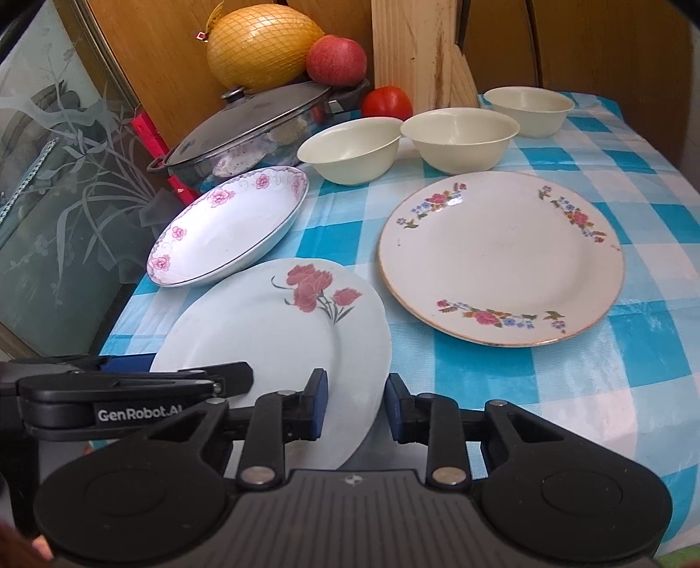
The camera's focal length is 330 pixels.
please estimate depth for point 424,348 ~18.4 centimetres.
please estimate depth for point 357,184 ~32.0 centimetres.
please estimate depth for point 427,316 ~17.8 centimetres.
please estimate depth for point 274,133 ~33.3 centimetres.
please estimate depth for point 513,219 ~22.4 centimetres.
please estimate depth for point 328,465 ~12.5 centimetres.
